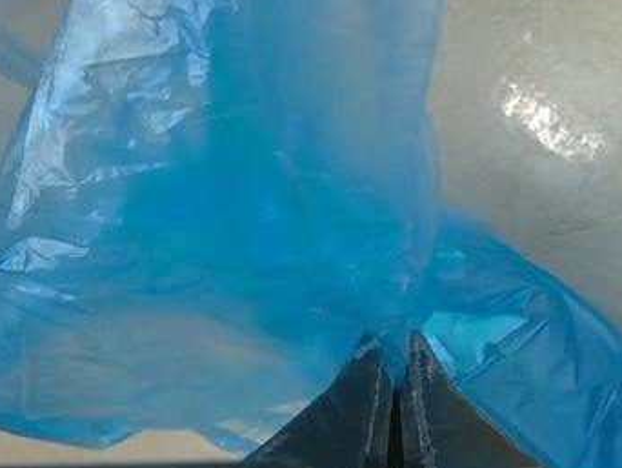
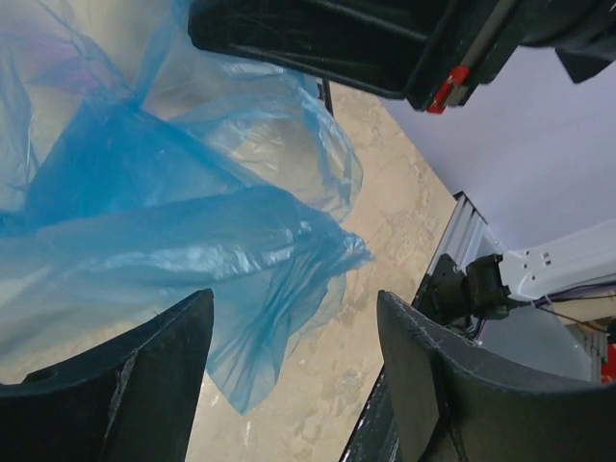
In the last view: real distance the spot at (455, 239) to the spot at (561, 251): 11 inches
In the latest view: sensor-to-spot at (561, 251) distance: 18 inches
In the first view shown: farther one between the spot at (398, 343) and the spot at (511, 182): the spot at (511, 182)
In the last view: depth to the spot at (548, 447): 2 inches
